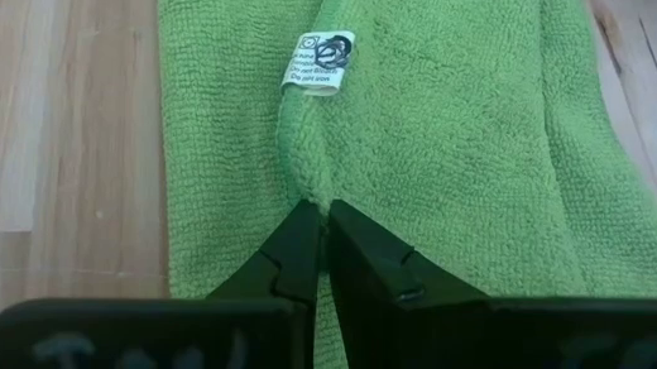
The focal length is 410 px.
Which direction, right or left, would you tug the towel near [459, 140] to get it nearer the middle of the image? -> left
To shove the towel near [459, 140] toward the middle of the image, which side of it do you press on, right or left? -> right
